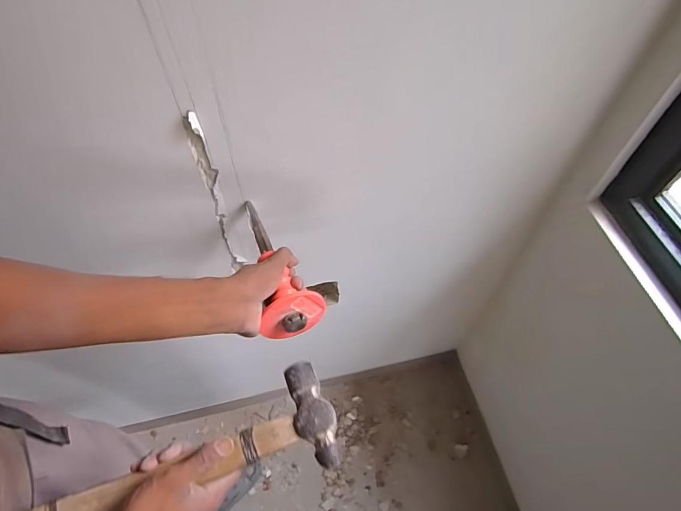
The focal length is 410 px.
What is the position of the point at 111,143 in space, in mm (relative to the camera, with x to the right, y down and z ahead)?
(-252, -124, 456)

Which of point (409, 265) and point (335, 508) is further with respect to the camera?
point (335, 508)

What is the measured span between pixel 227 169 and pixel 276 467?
1048mm

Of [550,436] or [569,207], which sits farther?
[550,436]

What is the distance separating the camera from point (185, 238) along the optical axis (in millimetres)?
602

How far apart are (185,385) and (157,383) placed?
7.6 centimetres

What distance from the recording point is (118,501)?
39.8 centimetres

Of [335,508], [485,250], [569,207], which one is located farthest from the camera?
[335,508]

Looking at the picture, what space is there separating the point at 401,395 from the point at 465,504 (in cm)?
34.5

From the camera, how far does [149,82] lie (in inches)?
16.17

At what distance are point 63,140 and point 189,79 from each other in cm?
15.6

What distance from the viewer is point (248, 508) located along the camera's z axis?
3.933 feet

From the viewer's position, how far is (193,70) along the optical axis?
416 mm

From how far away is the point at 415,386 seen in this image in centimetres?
137.1

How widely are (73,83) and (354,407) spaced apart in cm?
119.1

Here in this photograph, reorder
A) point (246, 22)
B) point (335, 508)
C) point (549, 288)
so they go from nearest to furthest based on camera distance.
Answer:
point (246, 22)
point (549, 288)
point (335, 508)

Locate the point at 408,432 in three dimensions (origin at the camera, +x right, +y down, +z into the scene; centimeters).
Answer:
(21.4, 56.1, 131.1)

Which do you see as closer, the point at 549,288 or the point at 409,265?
the point at 409,265

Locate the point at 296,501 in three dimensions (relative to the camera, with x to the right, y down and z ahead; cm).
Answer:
(-13.0, 72.2, 121.5)

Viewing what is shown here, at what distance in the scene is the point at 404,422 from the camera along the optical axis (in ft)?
4.350

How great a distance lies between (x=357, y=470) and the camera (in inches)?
49.29

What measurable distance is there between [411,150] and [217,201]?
0.312 metres

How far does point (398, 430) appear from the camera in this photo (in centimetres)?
131.4
